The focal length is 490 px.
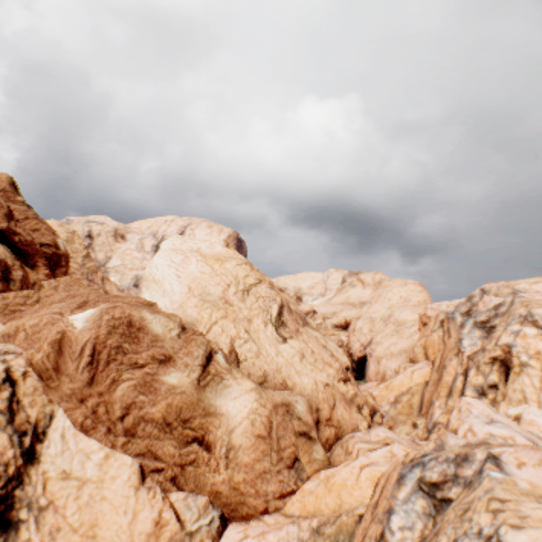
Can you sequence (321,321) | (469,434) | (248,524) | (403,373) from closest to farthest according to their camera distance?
(469,434) < (248,524) < (403,373) < (321,321)

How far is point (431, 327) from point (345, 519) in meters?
43.7

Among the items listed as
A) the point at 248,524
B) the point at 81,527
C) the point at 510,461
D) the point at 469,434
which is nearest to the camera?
the point at 510,461

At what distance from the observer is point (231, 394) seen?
30398 mm

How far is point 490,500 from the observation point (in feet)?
46.0

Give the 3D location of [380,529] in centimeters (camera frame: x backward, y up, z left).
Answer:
(-1710, -846, -365)

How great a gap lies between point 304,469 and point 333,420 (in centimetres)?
570

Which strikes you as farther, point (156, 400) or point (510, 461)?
point (156, 400)

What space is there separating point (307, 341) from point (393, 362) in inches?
1152

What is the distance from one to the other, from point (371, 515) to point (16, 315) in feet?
82.6

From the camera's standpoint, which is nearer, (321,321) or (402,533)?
(402,533)

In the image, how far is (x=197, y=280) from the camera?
40.6 meters

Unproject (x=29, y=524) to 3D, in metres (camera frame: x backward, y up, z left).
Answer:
(-23.86, -11.54, 11.09)

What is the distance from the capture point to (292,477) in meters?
30.2

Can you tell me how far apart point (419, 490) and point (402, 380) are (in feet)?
141

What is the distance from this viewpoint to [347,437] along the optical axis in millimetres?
34445

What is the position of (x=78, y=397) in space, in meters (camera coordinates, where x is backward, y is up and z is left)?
(-27.65, -6.82, 10.52)

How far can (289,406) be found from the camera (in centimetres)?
3257

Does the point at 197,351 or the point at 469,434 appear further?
the point at 197,351

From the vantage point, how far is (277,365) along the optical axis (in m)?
36.2

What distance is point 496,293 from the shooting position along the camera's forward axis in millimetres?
53970

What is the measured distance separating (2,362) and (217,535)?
1459 centimetres

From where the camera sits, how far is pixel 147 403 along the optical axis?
2831 centimetres
